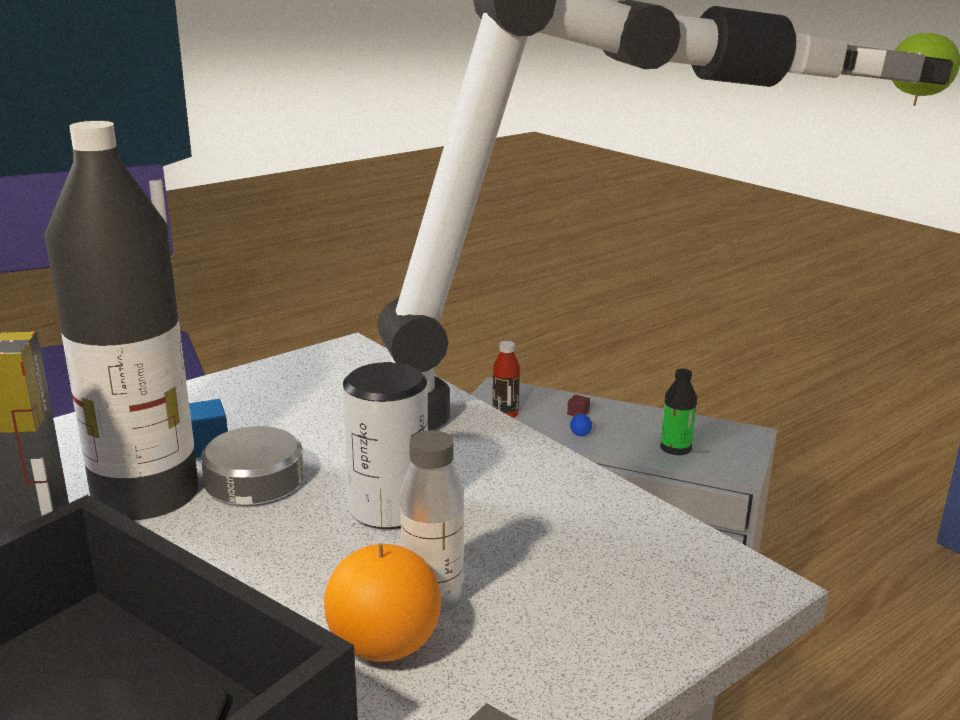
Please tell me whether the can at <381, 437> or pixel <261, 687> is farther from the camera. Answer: can at <381, 437>
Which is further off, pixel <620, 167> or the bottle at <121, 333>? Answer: pixel <620, 167>
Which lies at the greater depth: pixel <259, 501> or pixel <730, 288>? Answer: pixel <730, 288>
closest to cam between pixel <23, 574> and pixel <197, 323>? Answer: pixel <23, 574>
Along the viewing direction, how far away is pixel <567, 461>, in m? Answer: 0.908
